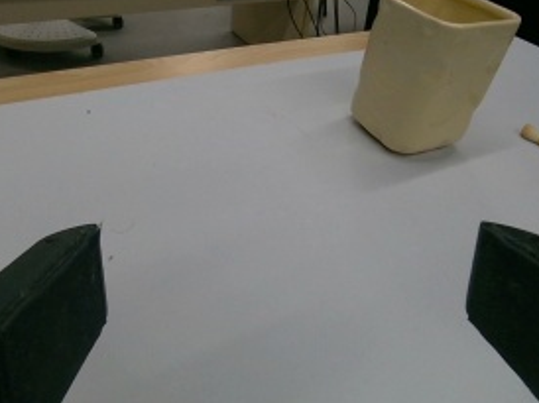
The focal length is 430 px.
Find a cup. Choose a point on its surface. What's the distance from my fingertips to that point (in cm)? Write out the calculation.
Where the fingertips would meet: at (278, 246), depth: about 11.4 cm
Cup: at (431, 67), depth: about 29.8 cm
Ahead = object depth - fingertip depth = 29.8 - 11.4 = 18.4 cm
Right of the fingertips: about 12.4 cm
Down from the fingertips: about -11.3 cm
Total distance = sqrt(ahead^2 + right^2 + down^2) = sqrt(18.4^2 + 12.4^2 + (-11.3)^2) = 24.9 cm
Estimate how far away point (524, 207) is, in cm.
32.1
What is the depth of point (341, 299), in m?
0.246
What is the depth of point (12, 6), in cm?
121.7
